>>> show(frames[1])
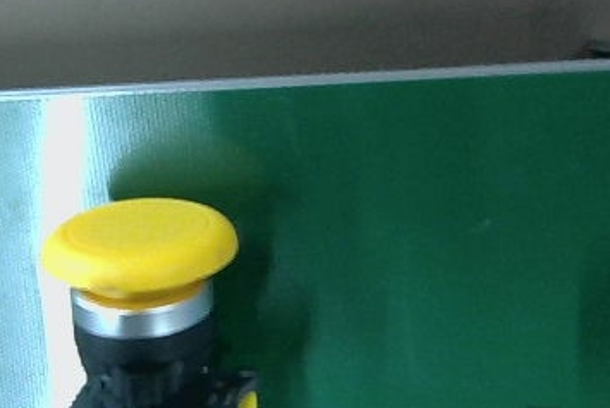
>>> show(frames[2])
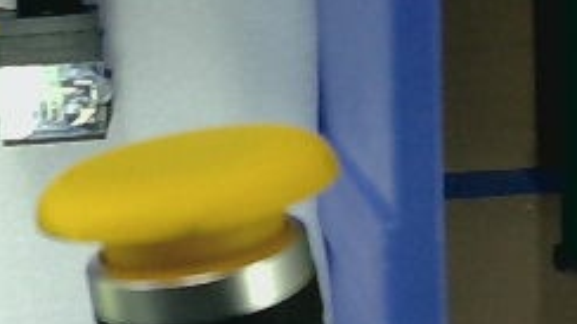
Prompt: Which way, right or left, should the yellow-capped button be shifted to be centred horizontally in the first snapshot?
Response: right

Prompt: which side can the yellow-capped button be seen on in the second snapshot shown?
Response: left

